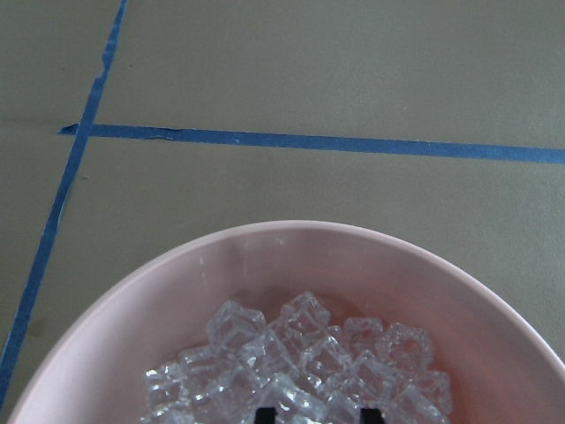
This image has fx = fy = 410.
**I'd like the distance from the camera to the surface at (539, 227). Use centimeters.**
24.6

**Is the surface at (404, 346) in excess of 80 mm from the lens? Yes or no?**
Yes

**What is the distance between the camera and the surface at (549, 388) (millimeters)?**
137

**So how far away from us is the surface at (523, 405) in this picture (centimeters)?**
14.9

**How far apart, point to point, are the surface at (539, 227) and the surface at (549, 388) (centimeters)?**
13.7

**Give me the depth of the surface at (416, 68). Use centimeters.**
29.2

